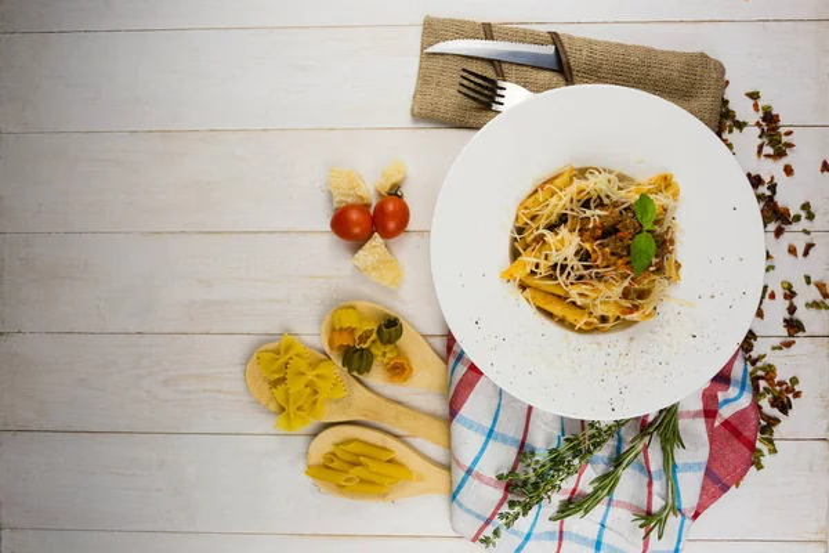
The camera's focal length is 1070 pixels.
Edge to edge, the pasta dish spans 0.140 m.
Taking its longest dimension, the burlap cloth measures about 0.270 m.
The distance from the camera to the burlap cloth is 0.950 m.
